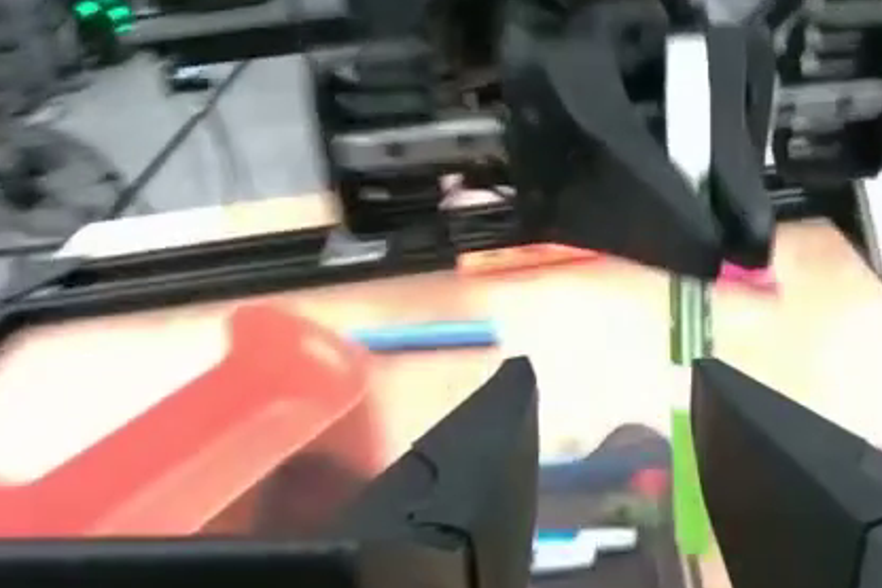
Along the gripper's pointing direction, the marker at column 450, row 334 lies ahead of the fingertips by 364 mm.
To bring the tool in line with the marker at column 450, row 334, nudge it left.
